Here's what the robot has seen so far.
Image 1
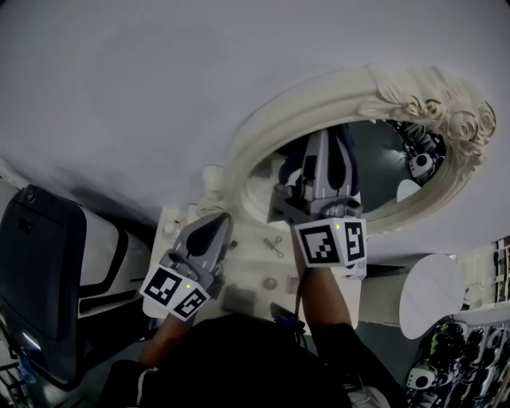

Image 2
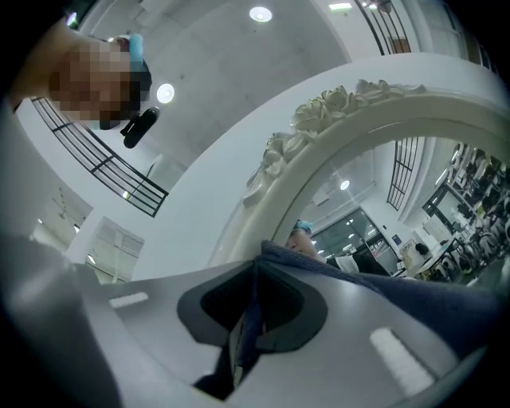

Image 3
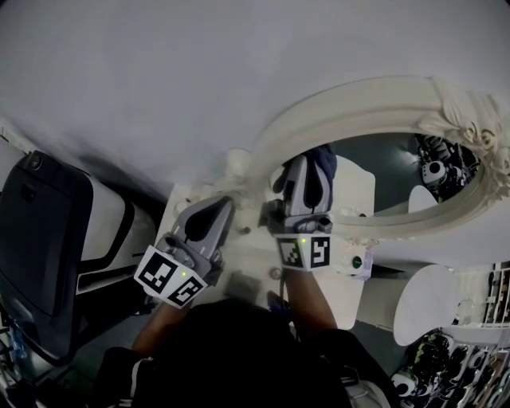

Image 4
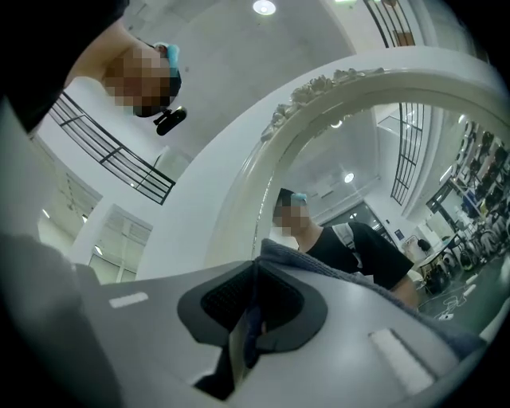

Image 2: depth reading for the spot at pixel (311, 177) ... 5.4 inches
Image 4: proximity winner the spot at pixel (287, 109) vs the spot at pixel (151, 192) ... the spot at pixel (287, 109)
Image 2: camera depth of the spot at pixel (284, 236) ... 5.4 inches
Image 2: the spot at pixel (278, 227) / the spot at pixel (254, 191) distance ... 1.8 inches
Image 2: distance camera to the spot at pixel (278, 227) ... 5.0 inches
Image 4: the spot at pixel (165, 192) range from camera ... 91.0 inches
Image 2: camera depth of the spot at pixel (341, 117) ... 4.4 inches
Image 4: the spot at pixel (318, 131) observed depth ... 8.6 inches
